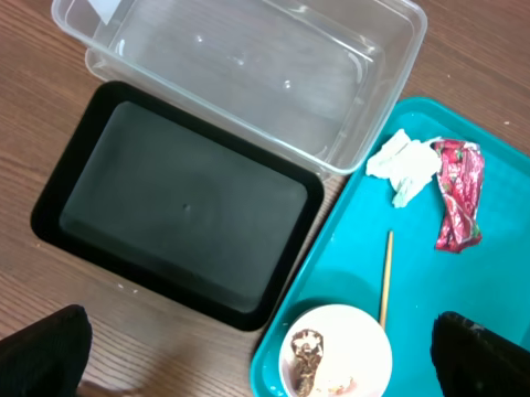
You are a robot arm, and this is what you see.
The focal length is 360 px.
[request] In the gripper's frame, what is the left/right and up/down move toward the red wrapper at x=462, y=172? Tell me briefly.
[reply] Go 9.3 inches to the right and 3.3 inches down.
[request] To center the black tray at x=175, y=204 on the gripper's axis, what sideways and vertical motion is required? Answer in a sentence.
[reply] The gripper should go 4.0 inches to the left and 4.5 inches down.
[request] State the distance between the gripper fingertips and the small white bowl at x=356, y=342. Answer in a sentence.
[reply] The distance from the fingertips to the small white bowl at x=356, y=342 is 13.6 inches.
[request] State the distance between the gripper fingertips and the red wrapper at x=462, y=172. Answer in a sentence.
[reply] The distance from the fingertips to the red wrapper at x=462, y=172 is 16.1 inches.
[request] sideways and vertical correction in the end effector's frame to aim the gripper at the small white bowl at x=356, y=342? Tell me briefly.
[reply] You'd move 4.1 inches to the right and 9.7 inches down.
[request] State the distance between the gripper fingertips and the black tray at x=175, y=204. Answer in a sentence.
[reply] The distance from the fingertips to the black tray at x=175, y=204 is 13.2 inches.
